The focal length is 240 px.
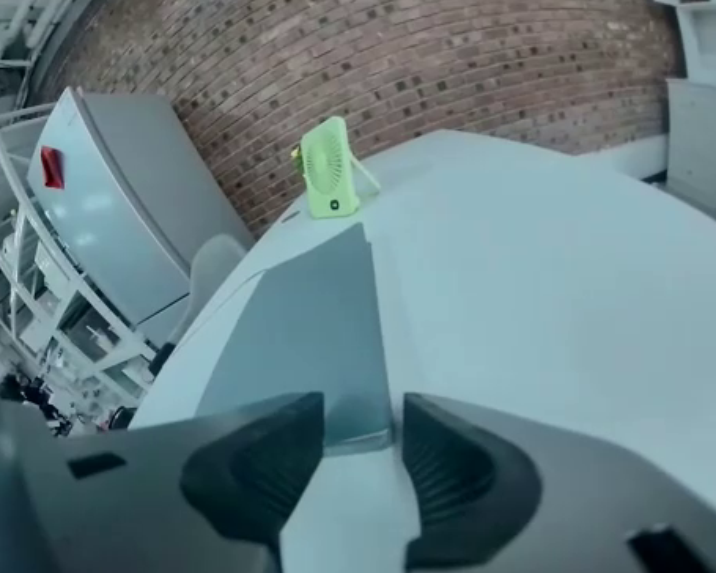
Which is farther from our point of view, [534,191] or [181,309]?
[181,309]

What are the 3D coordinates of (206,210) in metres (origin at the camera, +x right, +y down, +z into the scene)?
(-0.674, -0.333, 0.928)

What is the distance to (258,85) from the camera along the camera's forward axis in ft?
2.756

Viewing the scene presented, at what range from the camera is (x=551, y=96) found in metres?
0.794

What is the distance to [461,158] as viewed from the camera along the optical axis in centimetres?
40.3

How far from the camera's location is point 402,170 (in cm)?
49.5

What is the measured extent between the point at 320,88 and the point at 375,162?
1.734 feet

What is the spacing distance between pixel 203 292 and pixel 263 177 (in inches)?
27.06

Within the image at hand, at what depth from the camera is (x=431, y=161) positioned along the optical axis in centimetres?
46.2

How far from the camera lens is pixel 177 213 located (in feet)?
2.476

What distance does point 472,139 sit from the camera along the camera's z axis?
0.491m

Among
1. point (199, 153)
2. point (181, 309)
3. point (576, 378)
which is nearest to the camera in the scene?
point (576, 378)

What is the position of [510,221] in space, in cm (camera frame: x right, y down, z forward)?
(14.4, -6.1, 19.5)

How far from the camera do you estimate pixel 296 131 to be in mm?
976

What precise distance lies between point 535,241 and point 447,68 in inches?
45.67

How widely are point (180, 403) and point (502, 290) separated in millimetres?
304

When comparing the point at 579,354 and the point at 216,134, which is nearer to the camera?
the point at 579,354

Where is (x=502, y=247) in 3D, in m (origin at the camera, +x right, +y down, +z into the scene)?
(0.118, -0.031, 0.174)

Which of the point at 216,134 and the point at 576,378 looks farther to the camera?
the point at 216,134

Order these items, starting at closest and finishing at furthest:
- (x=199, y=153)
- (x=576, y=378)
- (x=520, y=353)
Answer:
(x=576, y=378)
(x=520, y=353)
(x=199, y=153)

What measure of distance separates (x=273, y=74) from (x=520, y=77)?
117.2cm

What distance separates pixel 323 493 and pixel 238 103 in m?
1.360

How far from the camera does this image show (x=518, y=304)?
0.429ft
